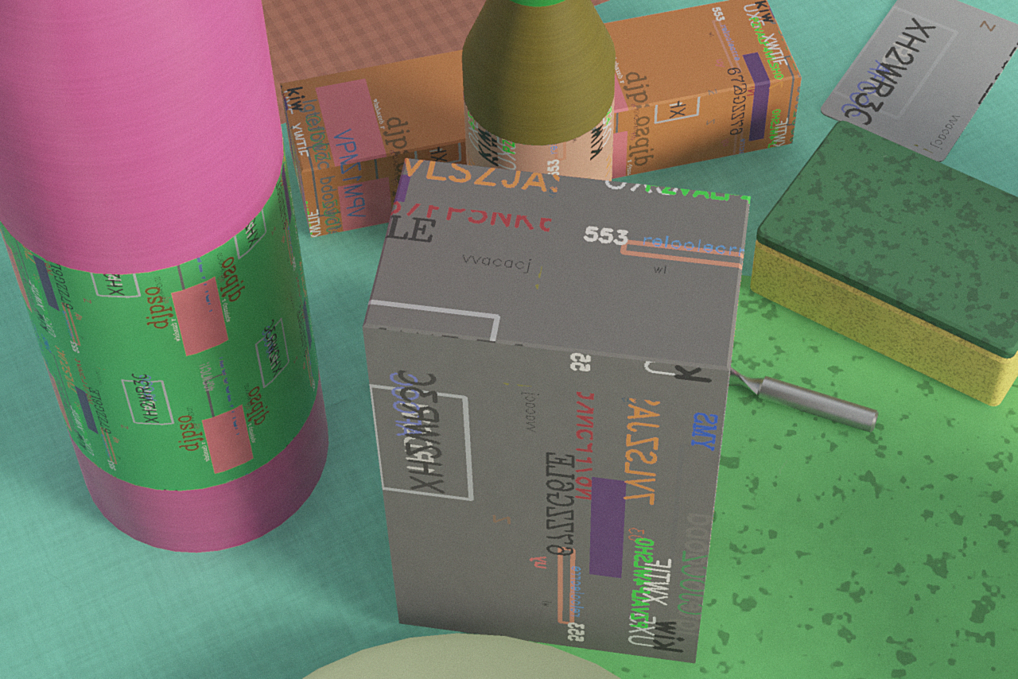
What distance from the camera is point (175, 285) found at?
60.3 centimetres

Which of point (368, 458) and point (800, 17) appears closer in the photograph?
point (368, 458)

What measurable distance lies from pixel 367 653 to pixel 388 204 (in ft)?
0.651

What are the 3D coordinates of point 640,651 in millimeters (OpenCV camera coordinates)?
(43, 103, 687)

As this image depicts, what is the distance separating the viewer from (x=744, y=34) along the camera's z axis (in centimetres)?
80.8

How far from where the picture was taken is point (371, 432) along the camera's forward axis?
2.454 ft

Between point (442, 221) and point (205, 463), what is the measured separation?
0.466 ft

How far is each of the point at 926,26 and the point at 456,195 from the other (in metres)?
0.342

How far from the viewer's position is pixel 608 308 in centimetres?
56.6

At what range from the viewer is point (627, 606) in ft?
2.178

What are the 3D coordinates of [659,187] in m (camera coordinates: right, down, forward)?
(0.043, -0.043, 0.592)

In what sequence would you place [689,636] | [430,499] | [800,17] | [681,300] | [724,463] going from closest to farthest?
[681,300] → [430,499] → [689,636] → [724,463] → [800,17]

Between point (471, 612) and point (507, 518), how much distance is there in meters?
0.063

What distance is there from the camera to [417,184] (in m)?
0.594

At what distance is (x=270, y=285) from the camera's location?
63.4 centimetres

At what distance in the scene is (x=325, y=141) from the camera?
30.66 inches

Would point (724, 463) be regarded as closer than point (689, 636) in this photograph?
No

